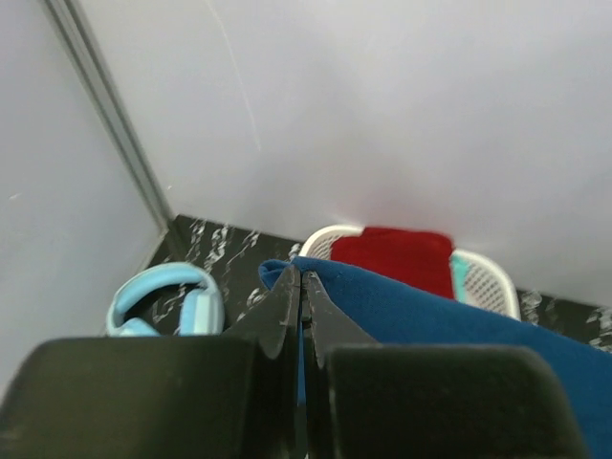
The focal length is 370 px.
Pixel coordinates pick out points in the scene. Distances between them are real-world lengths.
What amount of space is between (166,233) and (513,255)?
2.167 feet

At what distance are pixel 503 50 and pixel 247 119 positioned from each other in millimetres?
330

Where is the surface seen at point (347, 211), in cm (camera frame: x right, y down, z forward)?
(7.0, -3.7, 64.9)

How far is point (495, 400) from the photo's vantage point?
3.1 centimetres

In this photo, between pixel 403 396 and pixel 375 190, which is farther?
pixel 375 190

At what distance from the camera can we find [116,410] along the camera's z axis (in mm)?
31

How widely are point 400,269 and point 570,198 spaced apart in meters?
0.269

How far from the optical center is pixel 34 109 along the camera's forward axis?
18.04 inches

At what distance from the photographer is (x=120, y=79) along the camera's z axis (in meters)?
0.536

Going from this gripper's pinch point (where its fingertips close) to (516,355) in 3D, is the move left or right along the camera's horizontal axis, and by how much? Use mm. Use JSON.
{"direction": "right", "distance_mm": 21}

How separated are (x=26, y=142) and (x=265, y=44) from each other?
31.9 cm

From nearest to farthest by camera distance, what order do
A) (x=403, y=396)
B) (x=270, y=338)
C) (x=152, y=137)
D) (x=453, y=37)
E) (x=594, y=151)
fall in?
(x=403, y=396) → (x=270, y=338) → (x=453, y=37) → (x=594, y=151) → (x=152, y=137)

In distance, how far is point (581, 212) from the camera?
20.59 inches

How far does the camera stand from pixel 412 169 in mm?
537

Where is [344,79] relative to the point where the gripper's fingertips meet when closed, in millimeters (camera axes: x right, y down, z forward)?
(47, -205, 302)

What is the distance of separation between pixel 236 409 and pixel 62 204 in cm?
61.1

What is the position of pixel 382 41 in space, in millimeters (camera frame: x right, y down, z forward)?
(81, -209, 404)

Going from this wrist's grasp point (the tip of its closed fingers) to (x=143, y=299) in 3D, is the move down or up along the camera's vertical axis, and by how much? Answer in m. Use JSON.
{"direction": "down", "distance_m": 0.103}

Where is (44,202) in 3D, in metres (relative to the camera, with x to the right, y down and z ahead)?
(-0.358, -0.042, 0.502)

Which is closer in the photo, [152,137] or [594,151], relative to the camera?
[594,151]

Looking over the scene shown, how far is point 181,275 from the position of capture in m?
0.672

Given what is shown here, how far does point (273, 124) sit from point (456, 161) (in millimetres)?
260

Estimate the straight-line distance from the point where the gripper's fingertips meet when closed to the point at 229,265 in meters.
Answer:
0.596

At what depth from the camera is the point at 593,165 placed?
460mm

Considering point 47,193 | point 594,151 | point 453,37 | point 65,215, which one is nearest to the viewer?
point 453,37

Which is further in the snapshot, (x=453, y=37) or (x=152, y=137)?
(x=152, y=137)

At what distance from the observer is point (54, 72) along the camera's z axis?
1.549ft
